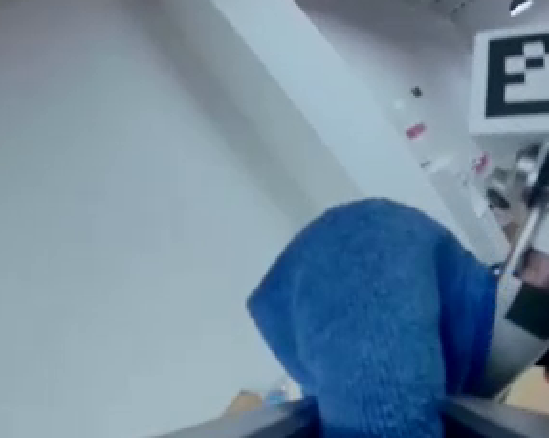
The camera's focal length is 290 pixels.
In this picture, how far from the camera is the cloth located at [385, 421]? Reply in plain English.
The camera is separated from the cloth located at [385, 421] by 55 millimetres.
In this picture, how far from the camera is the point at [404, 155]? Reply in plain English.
The camera is separated from the point at [404, 155] by 1265 millimetres.
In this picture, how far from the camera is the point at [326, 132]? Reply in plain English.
The camera is separated from the point at [326, 132] by 1057 millimetres.
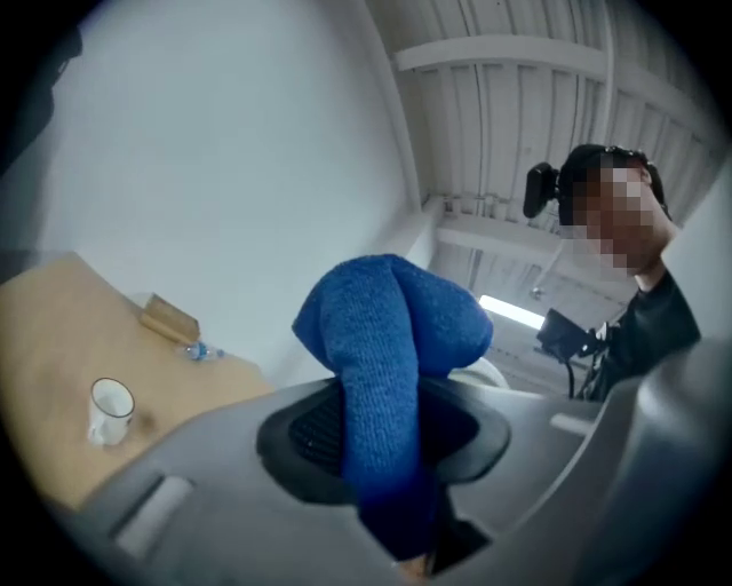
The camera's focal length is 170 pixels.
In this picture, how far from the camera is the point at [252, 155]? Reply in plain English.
The camera is separated from the point at [252, 155] by 516 millimetres.
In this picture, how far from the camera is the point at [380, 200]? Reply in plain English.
The camera is separated from the point at [380, 200] by 1243 millimetres.
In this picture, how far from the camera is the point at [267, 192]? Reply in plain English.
The camera is separated from the point at [267, 192] by 634 millimetres.
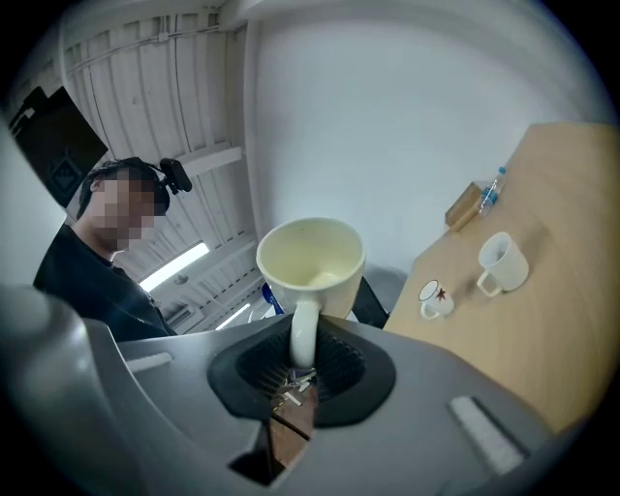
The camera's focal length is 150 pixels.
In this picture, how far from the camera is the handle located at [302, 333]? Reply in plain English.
The camera is separated from the handle located at [302, 333] by 85 millimetres.
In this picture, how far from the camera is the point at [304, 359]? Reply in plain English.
The camera is separated from the point at [304, 359] by 79 millimetres.
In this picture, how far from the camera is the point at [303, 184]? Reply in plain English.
The camera is separated from the point at [303, 184] by 1251 millimetres.
